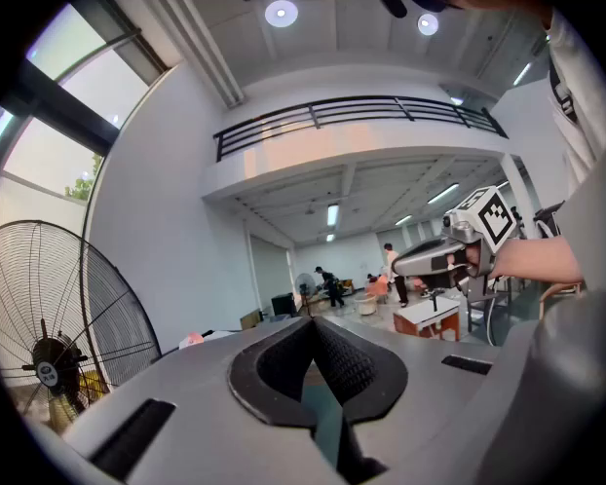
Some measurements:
[request] Compare the depth of pixel column 393, row 299 and pixel column 275, row 159; which is closer to the camera?
[reply] pixel column 275, row 159
[request] Please tell me whether pixel column 307, row 245 or pixel column 248, row 267 is farther from the camera.
[reply] pixel column 307, row 245
[request] Pixel column 409, row 225 is how far from the camera? I need it in cm. No need to be exact. Digits only.
[reply] 495
